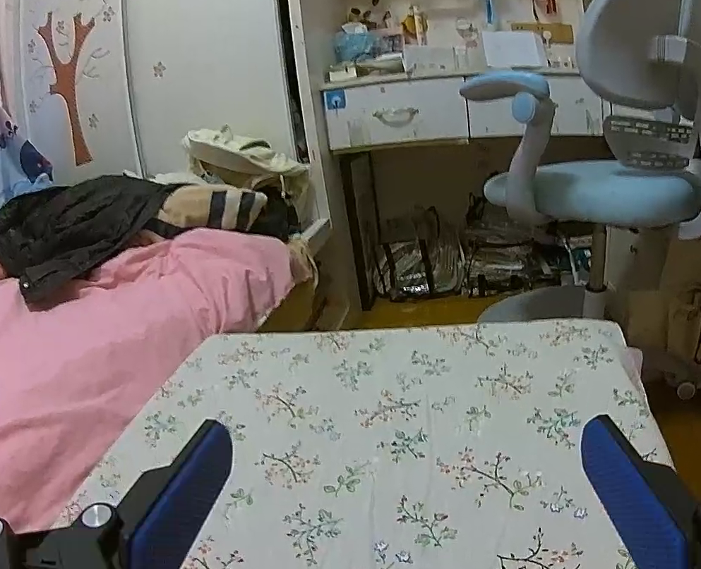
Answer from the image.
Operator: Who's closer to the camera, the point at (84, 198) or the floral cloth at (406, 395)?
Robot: the floral cloth at (406, 395)
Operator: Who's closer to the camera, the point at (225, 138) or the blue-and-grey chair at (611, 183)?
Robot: the blue-and-grey chair at (611, 183)
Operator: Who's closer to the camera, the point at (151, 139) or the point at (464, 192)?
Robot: the point at (151, 139)
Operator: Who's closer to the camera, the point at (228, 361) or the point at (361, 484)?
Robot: the point at (361, 484)
